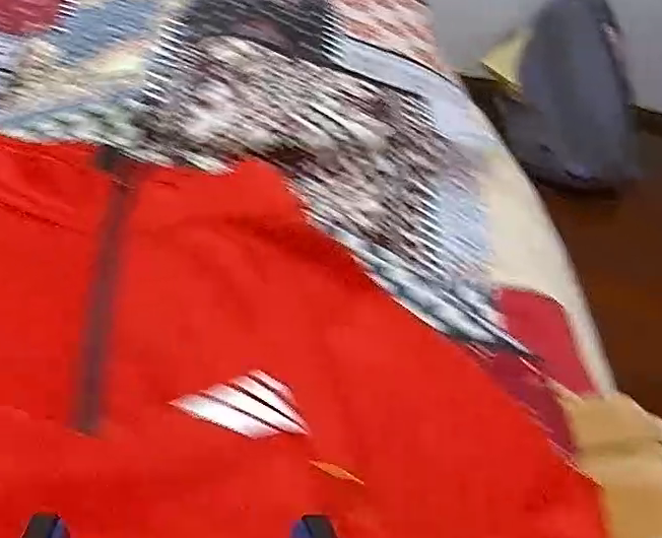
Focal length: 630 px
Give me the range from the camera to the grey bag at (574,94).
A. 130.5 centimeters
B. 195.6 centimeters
A
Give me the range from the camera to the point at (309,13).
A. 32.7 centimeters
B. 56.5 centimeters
B
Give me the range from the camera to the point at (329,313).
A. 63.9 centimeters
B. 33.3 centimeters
B
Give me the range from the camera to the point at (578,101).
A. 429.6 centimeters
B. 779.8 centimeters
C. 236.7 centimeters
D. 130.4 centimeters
D
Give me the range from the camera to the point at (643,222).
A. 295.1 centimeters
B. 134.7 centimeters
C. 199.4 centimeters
B
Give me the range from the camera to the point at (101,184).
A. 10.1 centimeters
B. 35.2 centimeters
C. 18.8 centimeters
B
